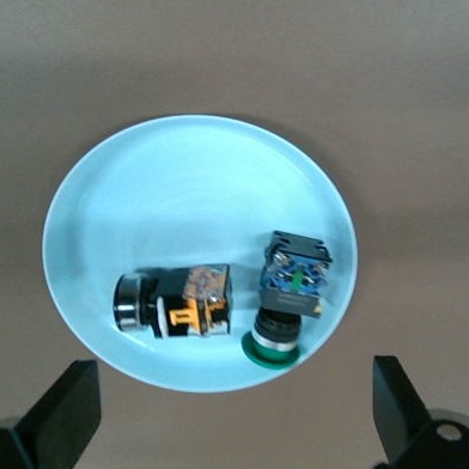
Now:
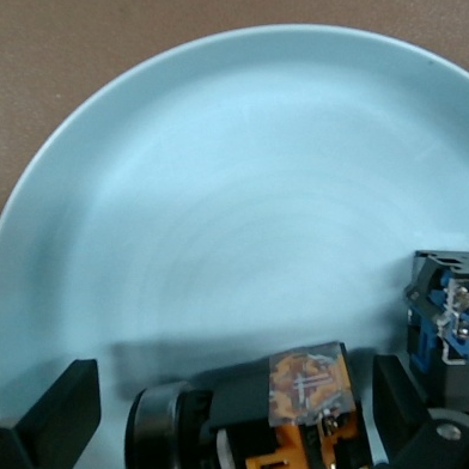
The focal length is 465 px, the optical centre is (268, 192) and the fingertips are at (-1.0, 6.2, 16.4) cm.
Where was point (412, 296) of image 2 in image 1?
[266, 253]
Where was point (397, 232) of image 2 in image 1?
[267, 219]
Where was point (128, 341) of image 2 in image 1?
[116, 250]
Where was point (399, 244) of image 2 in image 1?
[267, 226]
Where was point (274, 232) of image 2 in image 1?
[202, 207]
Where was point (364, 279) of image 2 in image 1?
[245, 239]
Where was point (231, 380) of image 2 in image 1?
[168, 275]
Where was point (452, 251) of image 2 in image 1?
[292, 234]
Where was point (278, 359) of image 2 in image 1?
[194, 269]
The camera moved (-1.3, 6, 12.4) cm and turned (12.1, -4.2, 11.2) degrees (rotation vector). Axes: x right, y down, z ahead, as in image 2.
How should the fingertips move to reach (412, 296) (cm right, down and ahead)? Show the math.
Same point in image 1: (266, 253)
Lens distortion: small
Without the rotation = (266, 253) rotated by (-12.1, 4.2, -11.2) degrees = (323, 353)
Parallax in x = 323 − 412 = -89 px
Pixels from centre = 323 − 268 = 55 px
Depth = (focal length × move right − pixels from centre × move ahead) ÷ parallax = (465 × (-1.3) − 55 × 12.4) ÷ (-89) = (-604.5 − 682) ÷ (-89) = -1286.5 ÷ (-89) = 14.5 cm
Right of the camera = (x − centre x) × depth ÷ focal length = (412 − 268) × 14.5 ÷ 465 = 4.5 cm
Down from the camera = (y − centre y) × depth ÷ focal length = (296 − 192) × 14.5 ÷ 465 = 3.2 cm
Offset = (right, down, depth) − fingertips = (4.5, 3.2, 14.5) − (-1.0, 6.2, 16.4) = (5.5, -3.0, -1.9) cm
Would the fingertips close on that exact spot? no
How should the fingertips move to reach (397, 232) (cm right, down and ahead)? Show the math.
Same point in image 1: (267, 219)
Lens distortion: small
Without the rotation = (267, 219) rotated by (-12.1, 4.2, -11.2) degrees = (317, 316)
Parallax in y = 316 − 232 = 84 px
Pixels from centre = 316 − 192 = 124 px
Depth = (focal length × move down − pixels from centre × move ahead) ÷ parallax = (465 × 6 − 124 × 12.4) ÷ 84 = (2790 − 1537.6) ÷ 84 = 1252.4 ÷ 84 = 14.9 cm
Right of the camera = (x − centre x) × depth ÷ focal length = (397 − 268) × 14.9 ÷ 465 = 4.1 cm
Down from the camera = (y − centre y) × depth ÷ focal length = (232 − 192) × 14.9 ÷ 465 = 1.3 cm
Offset = (right, down, depth) − fingertips = (4.1, 1.3, 14.9) − (-1.0, 6.2, 16.4) = (5.1, -4.9, -1.5) cm
Would the fingertips close on that exact spot? no
